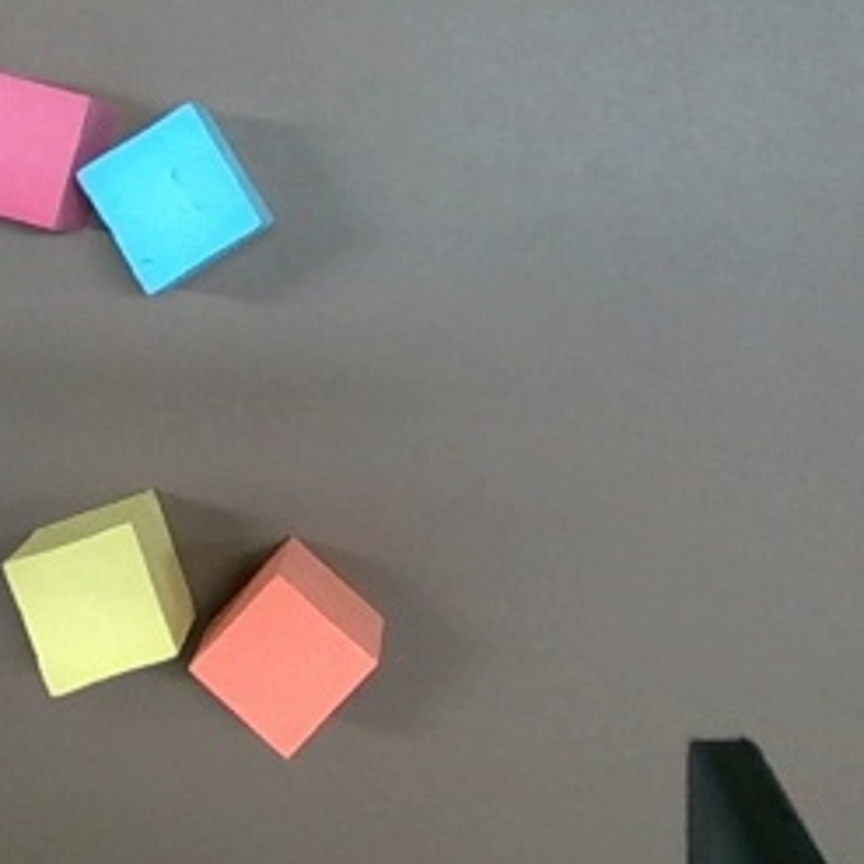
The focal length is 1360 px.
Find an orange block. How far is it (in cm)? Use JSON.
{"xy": [288, 648], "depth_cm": 58.0}
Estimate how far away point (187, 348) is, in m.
0.64
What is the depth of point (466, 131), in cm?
62.9
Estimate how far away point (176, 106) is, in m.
0.63
